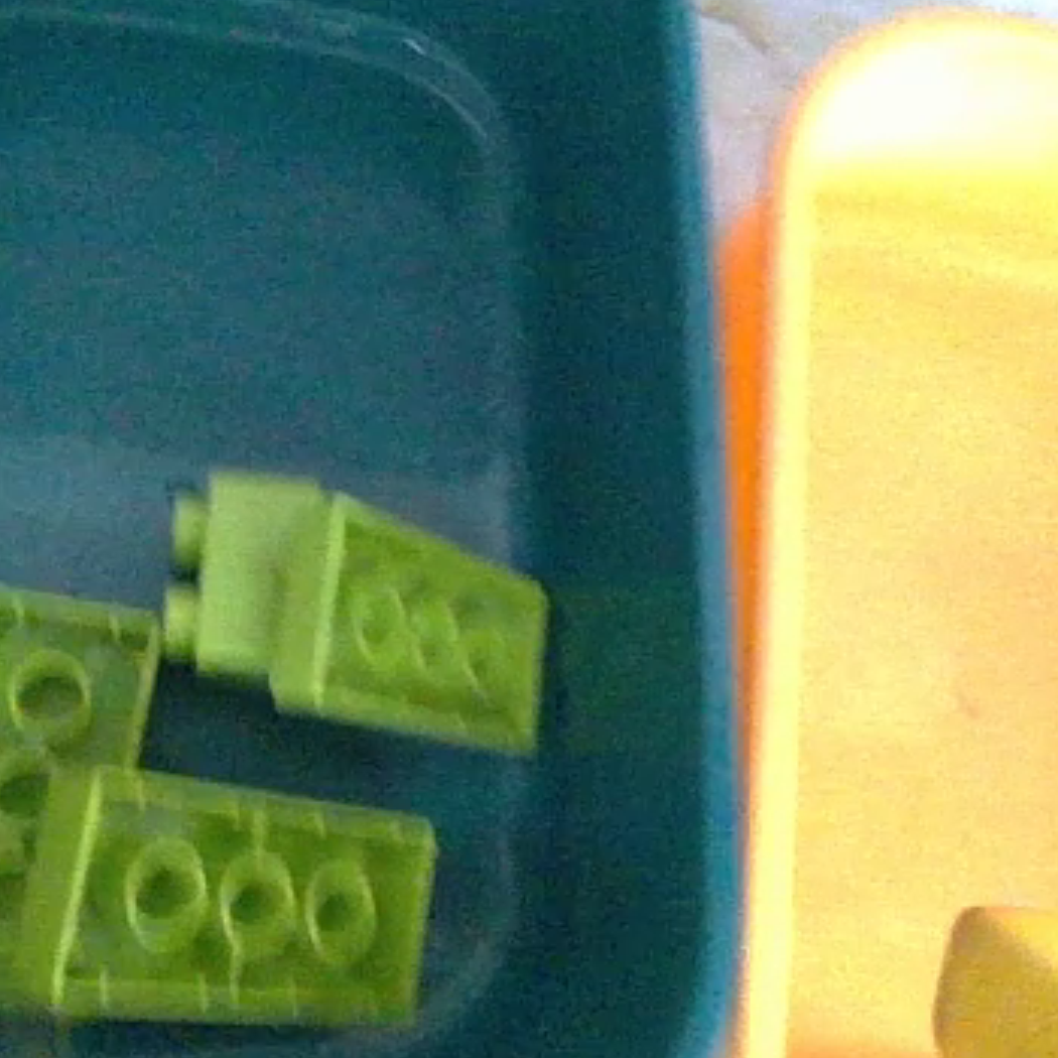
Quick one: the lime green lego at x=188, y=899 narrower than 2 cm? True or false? false
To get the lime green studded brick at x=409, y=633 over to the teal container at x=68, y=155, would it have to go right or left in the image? left
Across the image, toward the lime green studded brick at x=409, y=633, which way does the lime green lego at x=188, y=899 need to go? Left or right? right
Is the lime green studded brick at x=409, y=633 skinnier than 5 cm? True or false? true
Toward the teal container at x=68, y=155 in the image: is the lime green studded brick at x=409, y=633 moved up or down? up
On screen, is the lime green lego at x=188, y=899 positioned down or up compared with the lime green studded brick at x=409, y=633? down
